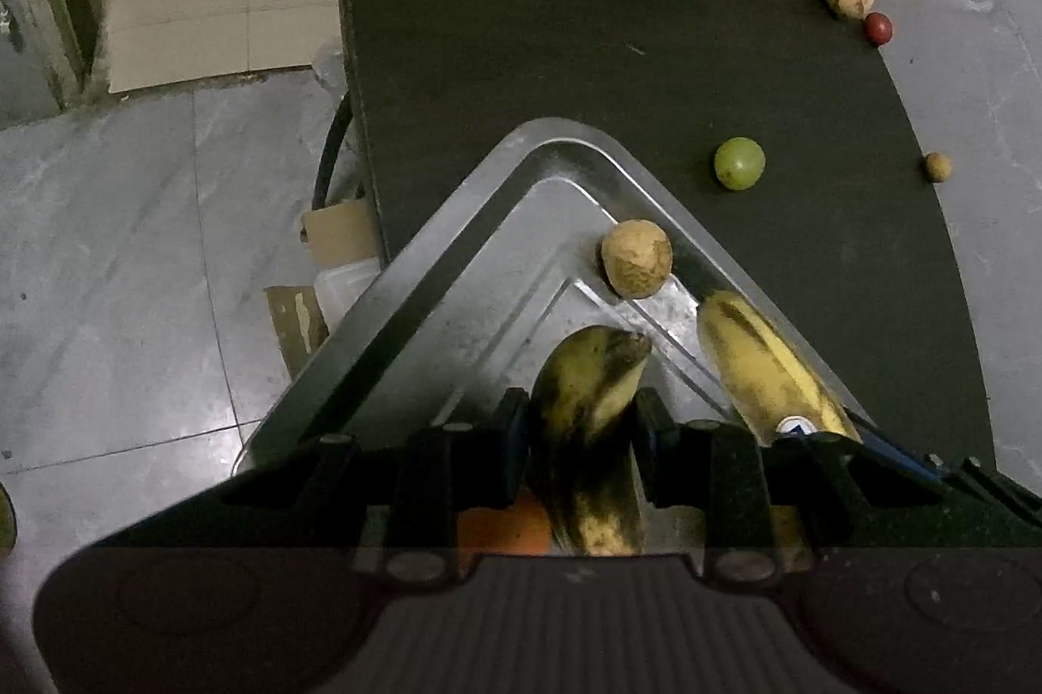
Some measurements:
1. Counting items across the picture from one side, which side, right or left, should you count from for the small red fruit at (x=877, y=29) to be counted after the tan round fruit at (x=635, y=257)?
left
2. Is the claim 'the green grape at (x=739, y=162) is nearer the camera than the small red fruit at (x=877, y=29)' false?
no
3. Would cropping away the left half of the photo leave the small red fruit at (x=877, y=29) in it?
yes
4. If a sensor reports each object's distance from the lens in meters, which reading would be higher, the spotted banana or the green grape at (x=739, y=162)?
the green grape
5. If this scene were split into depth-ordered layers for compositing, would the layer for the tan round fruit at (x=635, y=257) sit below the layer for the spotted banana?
yes
